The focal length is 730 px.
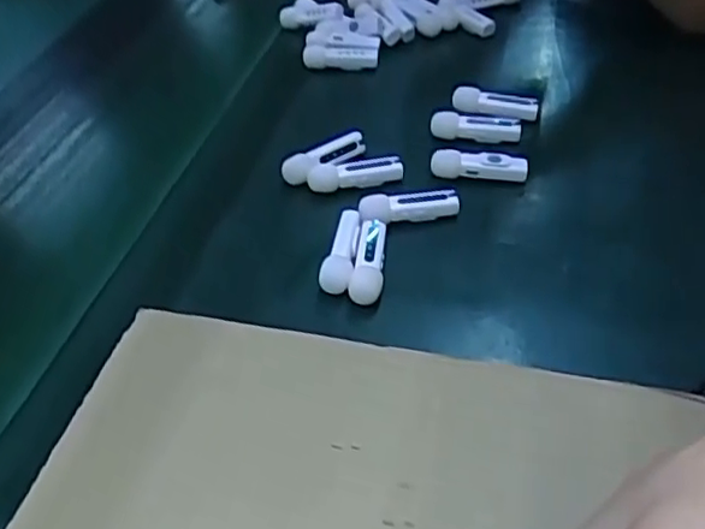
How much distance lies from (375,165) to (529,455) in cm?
24.8

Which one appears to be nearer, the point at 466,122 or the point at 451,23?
the point at 466,122

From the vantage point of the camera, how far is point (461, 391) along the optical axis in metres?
0.35

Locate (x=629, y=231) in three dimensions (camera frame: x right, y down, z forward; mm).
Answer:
(189, -23, 500)

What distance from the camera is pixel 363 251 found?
0.45 m

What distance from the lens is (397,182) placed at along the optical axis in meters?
0.51

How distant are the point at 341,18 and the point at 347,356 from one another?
1.334 ft

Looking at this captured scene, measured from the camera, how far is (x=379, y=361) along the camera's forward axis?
1.200 feet

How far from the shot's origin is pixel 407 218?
0.48 meters

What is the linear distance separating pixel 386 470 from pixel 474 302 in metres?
0.14

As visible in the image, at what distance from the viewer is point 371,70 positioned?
25.08 inches

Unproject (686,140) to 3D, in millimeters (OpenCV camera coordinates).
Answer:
(335, -125, 736)

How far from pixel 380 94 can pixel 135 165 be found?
21.4 cm

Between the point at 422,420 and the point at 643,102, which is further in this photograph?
the point at 643,102

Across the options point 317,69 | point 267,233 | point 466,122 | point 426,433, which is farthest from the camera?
point 317,69

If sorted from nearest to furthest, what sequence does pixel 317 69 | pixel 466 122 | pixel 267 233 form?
pixel 267 233, pixel 466 122, pixel 317 69

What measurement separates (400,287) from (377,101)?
0.24 metres

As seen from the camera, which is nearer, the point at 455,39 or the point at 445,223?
the point at 445,223

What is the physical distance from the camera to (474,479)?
318 mm

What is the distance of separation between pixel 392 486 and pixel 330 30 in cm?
45.6

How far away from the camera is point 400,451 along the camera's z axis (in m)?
0.33

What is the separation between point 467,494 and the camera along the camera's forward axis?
0.31 meters

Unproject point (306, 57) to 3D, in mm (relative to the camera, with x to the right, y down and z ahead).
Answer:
(-40, -181, 639)
